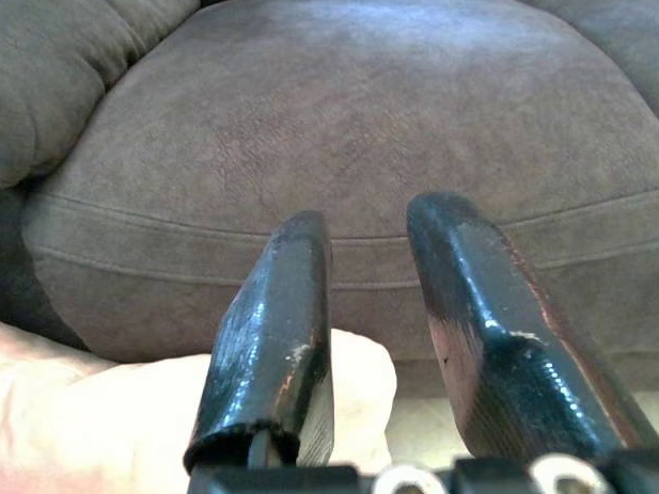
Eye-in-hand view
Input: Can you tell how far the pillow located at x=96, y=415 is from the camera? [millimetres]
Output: 300 mm
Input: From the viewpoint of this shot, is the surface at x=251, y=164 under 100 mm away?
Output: No
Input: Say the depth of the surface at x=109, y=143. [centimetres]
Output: 31 cm
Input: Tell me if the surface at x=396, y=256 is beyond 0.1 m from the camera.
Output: Yes
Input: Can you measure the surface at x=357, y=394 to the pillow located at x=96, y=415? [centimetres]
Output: 18 cm
